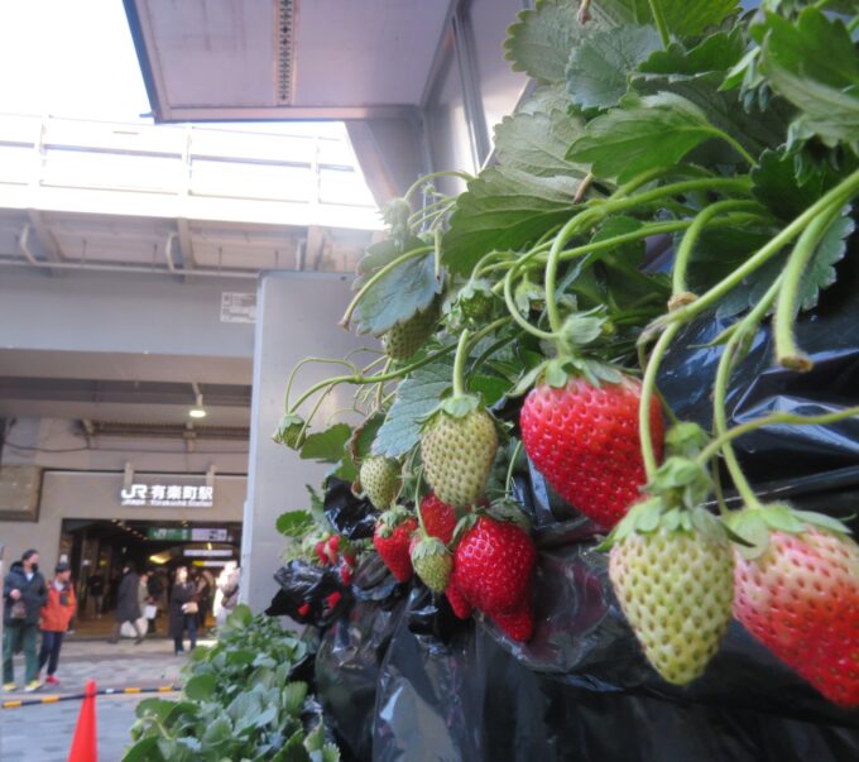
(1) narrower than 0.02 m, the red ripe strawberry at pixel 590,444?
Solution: nope
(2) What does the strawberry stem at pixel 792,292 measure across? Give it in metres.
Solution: 0.004 m
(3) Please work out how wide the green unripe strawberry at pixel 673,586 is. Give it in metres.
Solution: 0.027 m
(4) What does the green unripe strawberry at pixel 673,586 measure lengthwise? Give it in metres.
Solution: 0.043 m
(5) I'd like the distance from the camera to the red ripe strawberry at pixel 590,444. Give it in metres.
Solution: 0.353 m
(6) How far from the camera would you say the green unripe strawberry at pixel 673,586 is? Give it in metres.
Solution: 0.287 m
